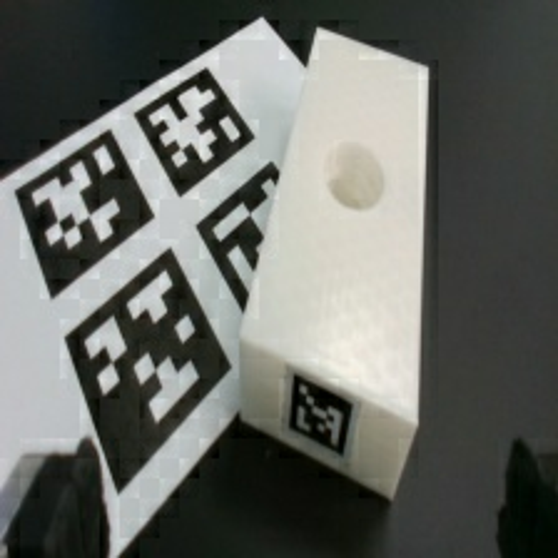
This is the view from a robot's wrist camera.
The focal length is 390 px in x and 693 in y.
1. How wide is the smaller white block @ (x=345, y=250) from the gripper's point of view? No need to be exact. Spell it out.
Six centimetres.
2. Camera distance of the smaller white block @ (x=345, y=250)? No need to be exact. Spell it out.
Fifteen centimetres.
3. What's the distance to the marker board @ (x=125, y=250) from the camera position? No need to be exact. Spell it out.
Eighteen centimetres.
